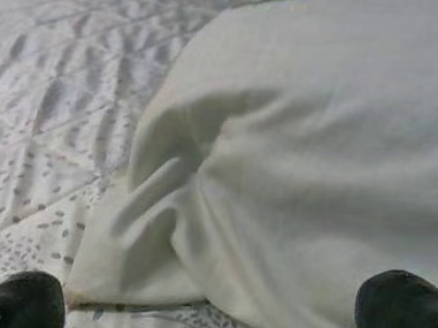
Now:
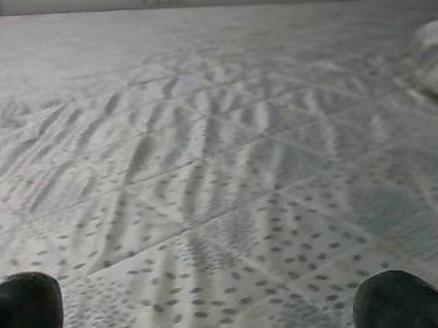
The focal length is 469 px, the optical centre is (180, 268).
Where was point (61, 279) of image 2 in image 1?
out of view
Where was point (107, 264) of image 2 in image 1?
[16, 219]
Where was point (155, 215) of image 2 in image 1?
[66, 165]
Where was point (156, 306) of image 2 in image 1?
[66, 258]
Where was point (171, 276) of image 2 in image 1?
[82, 227]
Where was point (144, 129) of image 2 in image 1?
[53, 73]
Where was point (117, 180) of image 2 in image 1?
[25, 130]
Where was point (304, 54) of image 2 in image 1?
out of view
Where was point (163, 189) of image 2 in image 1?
[74, 137]
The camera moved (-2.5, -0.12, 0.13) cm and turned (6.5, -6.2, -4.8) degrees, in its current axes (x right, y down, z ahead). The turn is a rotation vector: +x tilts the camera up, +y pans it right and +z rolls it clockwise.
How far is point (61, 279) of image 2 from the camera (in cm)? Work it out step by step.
Match in image 1: out of view, so can't triangulate
Depth by eye ≈ 33.5 cm
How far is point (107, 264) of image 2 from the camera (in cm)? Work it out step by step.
Match in image 1: (16, 219)
Lens distortion: small
Corrected for the turn = (16, 219) rotated by (-6.5, 6.2, 4.8) degrees = (74, 262)
Shift in x = 74 - 107 = -33 px
Pixels from centre = 74 - 180 = -106 px
Depth = (focal length × move right - pixels from centre × move ahead) / shift = (469 × (-2.5) - (-106) × 0.13) / (-33) = (-1172.5 - (-13.78)) / (-33) = -1158.72 / (-33) = 35.1 cm
